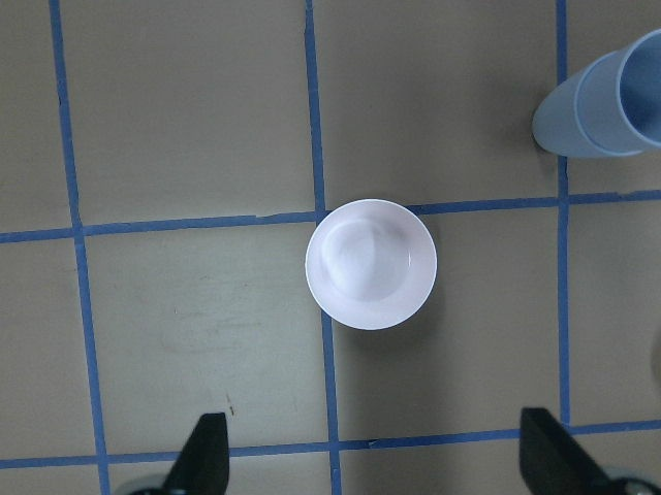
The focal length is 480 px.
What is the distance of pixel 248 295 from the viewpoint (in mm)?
483

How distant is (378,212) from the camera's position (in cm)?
45.3

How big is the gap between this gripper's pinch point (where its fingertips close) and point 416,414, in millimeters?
362

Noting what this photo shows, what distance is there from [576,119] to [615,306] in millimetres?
225

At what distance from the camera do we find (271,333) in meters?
0.49

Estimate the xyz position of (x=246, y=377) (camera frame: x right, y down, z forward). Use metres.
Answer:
(-0.089, 0.132, 0.492)

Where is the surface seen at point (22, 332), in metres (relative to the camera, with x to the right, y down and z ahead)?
(-0.316, 0.085, 0.486)

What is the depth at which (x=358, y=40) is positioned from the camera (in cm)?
45.9

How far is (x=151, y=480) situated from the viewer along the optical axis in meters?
0.50

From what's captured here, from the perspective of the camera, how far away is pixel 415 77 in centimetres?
46.3

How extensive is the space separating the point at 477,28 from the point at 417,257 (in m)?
0.23

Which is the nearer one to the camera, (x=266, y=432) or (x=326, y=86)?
(x=326, y=86)

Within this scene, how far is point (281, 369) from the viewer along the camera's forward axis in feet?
1.61

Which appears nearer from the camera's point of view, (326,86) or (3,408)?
(326,86)

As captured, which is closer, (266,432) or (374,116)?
(374,116)

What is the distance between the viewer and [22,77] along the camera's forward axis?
0.46 meters

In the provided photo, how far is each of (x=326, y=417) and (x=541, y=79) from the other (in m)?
0.40

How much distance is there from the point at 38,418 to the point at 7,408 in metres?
0.03

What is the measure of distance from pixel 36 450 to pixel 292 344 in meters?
0.29

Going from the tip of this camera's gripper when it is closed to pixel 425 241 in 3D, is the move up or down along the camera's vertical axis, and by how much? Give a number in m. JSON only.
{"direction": "up", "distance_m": 0.064}

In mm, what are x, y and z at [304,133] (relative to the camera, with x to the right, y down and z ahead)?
(-28, -113, 468)

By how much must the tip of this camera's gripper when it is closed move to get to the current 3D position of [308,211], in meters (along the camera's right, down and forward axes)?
(-0.037, -0.095, 0.315)

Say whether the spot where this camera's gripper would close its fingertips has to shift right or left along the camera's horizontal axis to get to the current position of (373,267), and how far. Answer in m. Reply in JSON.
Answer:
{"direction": "right", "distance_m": 0.028}

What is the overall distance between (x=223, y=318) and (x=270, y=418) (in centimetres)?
11.5

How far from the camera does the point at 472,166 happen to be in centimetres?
47.2
